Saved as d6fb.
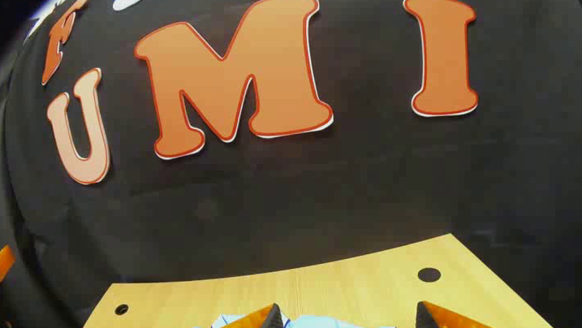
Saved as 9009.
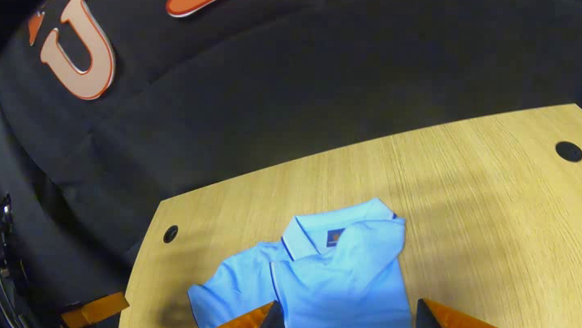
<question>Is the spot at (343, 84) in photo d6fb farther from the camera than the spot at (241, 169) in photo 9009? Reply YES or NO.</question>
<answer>NO</answer>
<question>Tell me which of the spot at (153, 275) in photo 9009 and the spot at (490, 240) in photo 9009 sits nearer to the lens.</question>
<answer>the spot at (490, 240) in photo 9009</answer>
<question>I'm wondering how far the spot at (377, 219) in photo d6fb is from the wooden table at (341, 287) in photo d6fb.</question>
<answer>196 mm</answer>
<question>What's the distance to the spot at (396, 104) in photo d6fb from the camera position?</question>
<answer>458 mm</answer>
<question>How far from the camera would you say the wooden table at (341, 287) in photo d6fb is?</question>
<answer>502 mm</answer>
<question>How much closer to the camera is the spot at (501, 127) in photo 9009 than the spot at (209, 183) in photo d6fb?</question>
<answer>151 mm</answer>
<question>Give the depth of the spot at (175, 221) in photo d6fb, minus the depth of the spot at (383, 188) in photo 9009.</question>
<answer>164 mm</answer>
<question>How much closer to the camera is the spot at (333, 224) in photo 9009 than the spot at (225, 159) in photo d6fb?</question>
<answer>127 mm</answer>
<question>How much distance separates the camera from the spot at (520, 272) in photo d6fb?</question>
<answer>438 mm</answer>
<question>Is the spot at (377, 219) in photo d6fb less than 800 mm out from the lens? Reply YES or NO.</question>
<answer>YES</answer>
